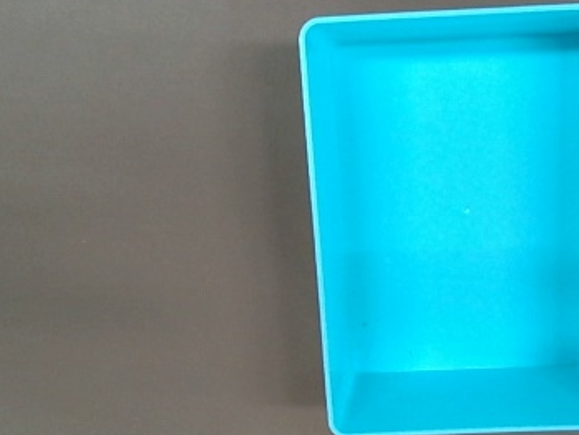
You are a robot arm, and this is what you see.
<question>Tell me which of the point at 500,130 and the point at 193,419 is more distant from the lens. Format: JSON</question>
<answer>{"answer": "point at 193,419"}</answer>
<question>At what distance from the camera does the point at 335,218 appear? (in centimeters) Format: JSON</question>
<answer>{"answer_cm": 53.9}</answer>
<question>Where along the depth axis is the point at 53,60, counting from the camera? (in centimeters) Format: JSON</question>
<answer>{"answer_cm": 59.2}</answer>
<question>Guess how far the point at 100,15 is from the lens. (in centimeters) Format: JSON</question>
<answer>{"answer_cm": 57.8}</answer>
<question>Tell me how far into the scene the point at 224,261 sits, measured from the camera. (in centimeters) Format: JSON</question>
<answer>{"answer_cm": 60.2}</answer>
